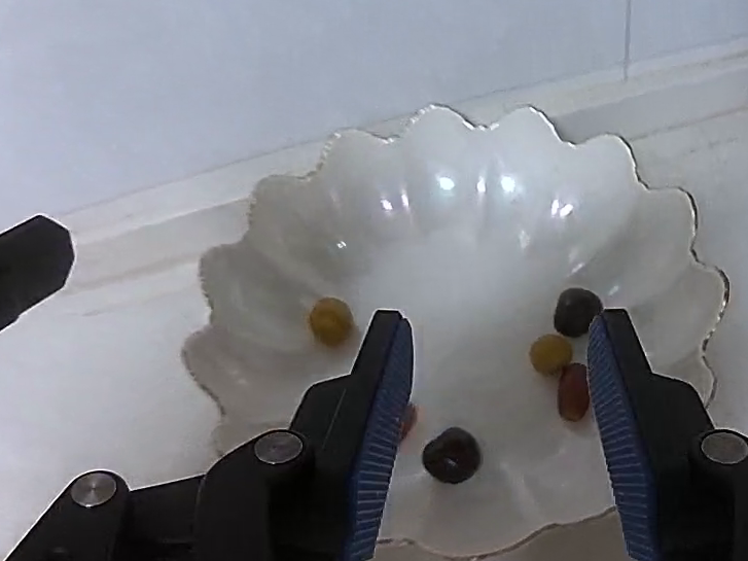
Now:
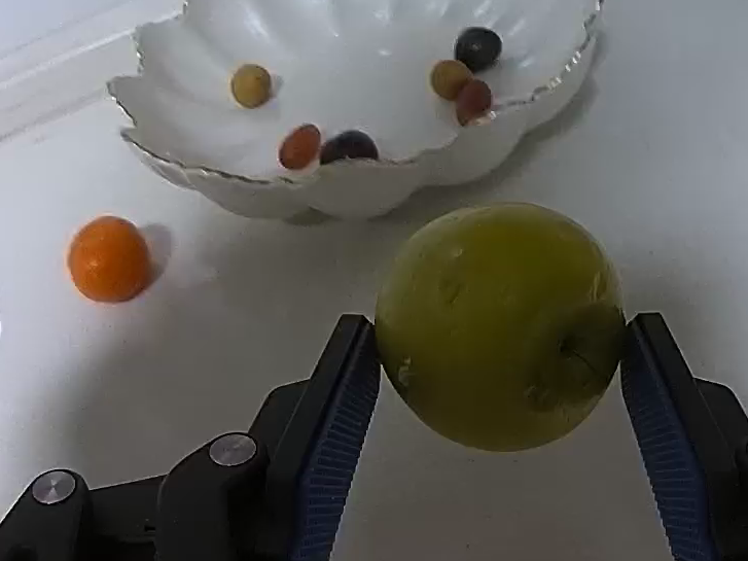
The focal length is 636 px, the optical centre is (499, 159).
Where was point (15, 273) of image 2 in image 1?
hidden
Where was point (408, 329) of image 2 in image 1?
moved
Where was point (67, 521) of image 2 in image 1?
on the gripper
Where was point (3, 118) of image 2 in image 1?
hidden
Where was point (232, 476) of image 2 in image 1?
on the gripper
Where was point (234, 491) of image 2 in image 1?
on the gripper
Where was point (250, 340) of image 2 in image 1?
out of view
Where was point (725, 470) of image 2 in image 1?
on the gripper
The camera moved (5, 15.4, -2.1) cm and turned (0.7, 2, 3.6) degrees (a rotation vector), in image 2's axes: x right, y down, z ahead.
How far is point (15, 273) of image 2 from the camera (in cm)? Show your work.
Same point in image 1: hidden, so can't triangulate
Estimated depth ≈ 29.9 cm
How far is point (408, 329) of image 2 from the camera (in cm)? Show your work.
Same point in image 1: it moved, so can't triangulate
Estimated depth ≈ 10.6 cm
